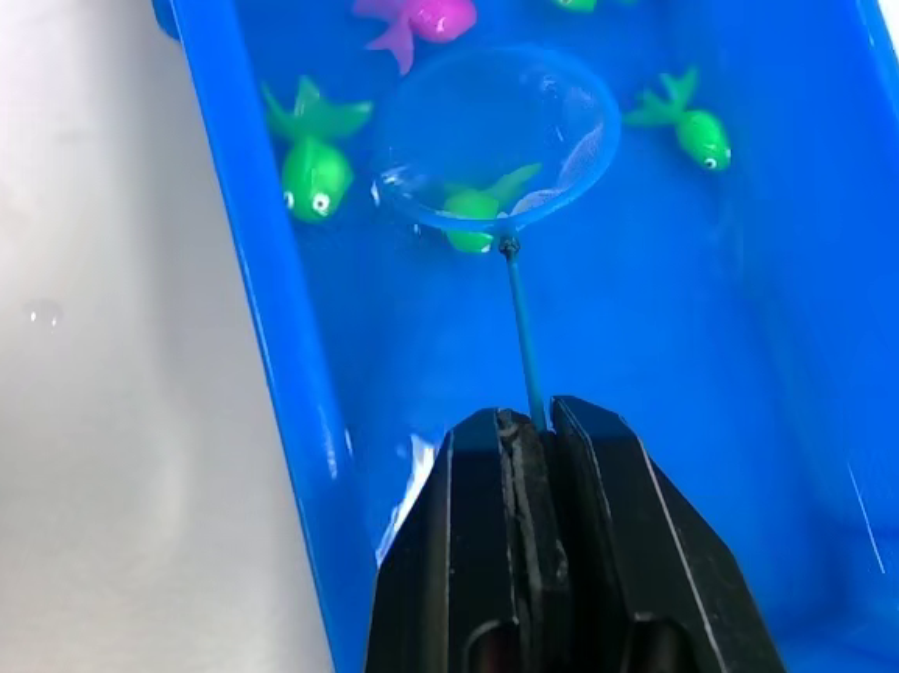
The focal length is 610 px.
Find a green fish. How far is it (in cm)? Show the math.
Position in the image: (318, 169)
Opposite edges: (311, 79), (339, 201)
Apparent span = √((339 − 311)² + (201 − 79)²) = 125 px
Real span ≈ 3.6 cm
Distance from the camera = focal length × real span ÷ apparent span = 610 × 3.6 ÷ 125 = 17.6 cm
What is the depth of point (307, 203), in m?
0.160
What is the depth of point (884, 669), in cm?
15.9
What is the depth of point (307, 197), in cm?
16.0
